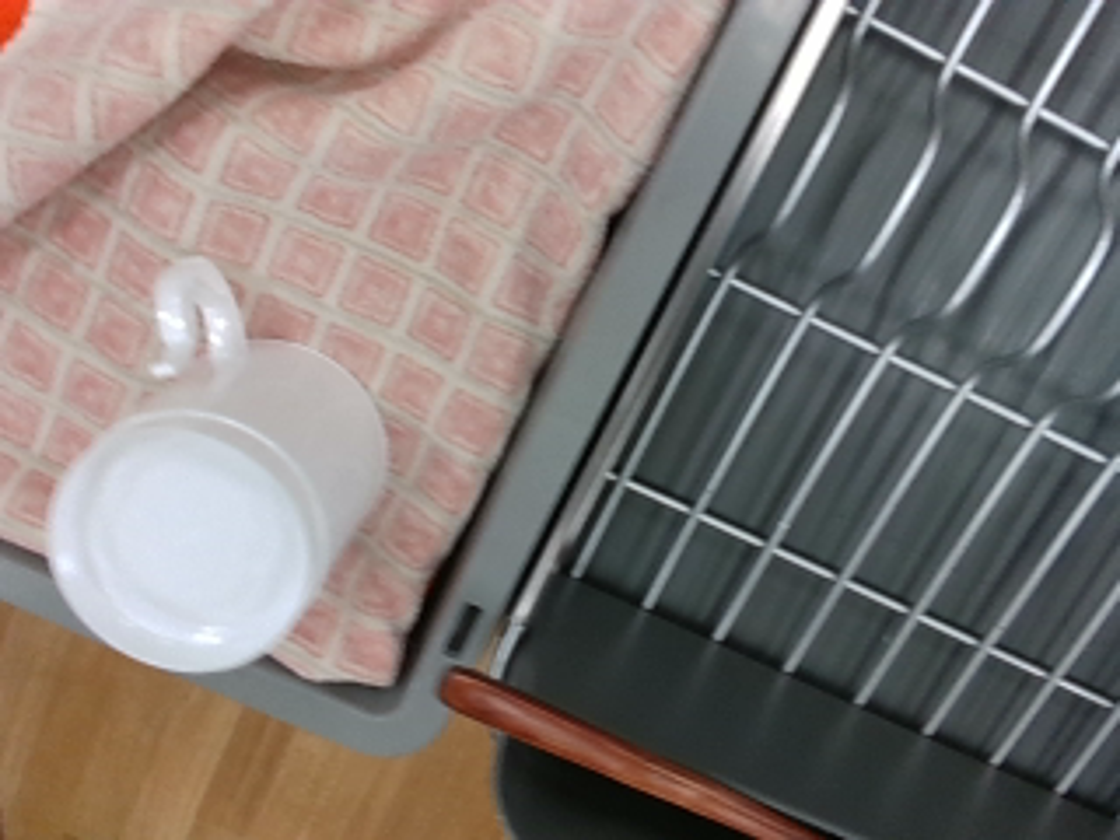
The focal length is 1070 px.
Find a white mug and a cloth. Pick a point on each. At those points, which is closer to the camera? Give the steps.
White mug: at (201, 526), depth ≈ 27.3 cm
Cloth: at (404, 173), depth ≈ 31.4 cm
Depths: 27.3 < 31.4
Answer: white mug
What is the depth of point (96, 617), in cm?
27.3
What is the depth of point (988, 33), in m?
0.36
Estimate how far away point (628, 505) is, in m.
0.41
